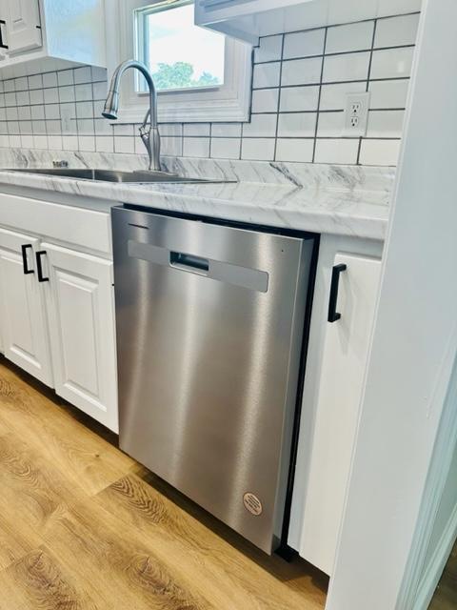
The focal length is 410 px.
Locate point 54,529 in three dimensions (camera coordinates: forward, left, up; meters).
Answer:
(1.09, 0.46, -0.59)

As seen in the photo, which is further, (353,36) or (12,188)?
(12,188)

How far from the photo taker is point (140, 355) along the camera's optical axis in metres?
1.08

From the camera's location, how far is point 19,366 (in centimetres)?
169

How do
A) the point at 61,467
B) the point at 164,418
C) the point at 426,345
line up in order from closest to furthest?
the point at 426,345 → the point at 164,418 → the point at 61,467

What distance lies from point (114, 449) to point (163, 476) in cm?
32

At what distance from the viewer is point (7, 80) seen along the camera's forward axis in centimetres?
238

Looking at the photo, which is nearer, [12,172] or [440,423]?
[440,423]

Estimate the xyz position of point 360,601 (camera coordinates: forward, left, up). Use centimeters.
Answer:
(70, -22, -50)

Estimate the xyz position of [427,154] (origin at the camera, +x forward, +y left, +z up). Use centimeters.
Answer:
(48, -23, 17)

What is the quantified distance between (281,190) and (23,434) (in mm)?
1195

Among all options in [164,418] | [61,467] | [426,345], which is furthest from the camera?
[61,467]

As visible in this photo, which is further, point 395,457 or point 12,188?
point 12,188

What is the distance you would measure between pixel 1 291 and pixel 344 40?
1463 mm

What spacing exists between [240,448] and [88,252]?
2.29ft

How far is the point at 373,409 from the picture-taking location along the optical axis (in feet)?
1.96

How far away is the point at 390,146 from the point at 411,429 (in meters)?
0.85

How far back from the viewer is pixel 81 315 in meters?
1.28

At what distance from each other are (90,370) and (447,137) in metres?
1.15

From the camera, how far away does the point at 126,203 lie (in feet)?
3.44

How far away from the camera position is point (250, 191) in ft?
3.66

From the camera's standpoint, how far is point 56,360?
1.44 meters

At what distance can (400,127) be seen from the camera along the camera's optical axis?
1.11 metres
